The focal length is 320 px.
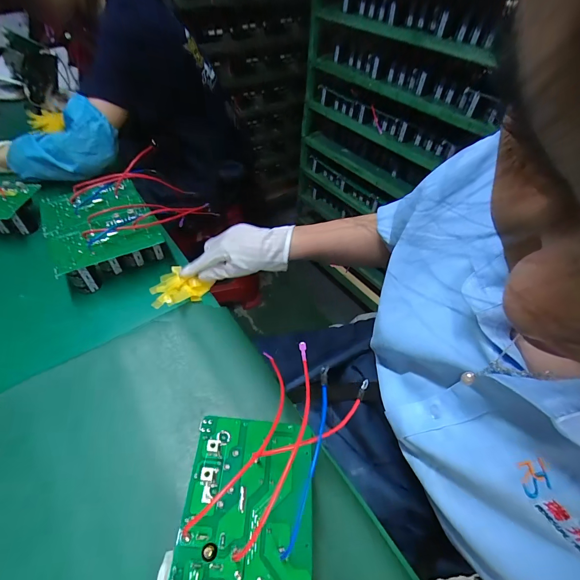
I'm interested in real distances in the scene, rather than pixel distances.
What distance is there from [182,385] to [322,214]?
44.03 inches

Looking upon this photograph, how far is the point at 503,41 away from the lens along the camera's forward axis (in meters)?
0.723

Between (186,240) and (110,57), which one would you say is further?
(186,240)

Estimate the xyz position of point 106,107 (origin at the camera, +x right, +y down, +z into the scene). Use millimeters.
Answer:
(-352, -349, 623)

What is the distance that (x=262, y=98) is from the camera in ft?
4.793

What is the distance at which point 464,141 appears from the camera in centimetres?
83.5

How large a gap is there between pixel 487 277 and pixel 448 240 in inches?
3.28

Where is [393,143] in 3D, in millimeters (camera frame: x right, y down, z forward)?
(303, -428, 950)

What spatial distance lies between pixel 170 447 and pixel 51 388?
0.177 metres

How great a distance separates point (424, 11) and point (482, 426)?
3.391 feet

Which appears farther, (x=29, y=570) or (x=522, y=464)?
(x=29, y=570)

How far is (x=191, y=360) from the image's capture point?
44.1 centimetres

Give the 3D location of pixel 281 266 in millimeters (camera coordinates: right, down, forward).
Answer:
(-13, -35, 482)

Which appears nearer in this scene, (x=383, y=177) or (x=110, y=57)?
(x=110, y=57)

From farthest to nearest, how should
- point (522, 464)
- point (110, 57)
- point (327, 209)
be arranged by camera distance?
point (327, 209), point (110, 57), point (522, 464)

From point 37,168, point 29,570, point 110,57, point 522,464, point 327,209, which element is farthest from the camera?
point 327,209

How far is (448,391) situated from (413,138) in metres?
0.859

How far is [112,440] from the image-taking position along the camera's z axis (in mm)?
363

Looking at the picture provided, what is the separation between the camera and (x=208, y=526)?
0.880 ft

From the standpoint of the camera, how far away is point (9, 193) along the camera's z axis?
0.581 metres

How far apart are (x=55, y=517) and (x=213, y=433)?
172mm

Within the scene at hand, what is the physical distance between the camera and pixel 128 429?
0.374m

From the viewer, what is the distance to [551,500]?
0.201 m
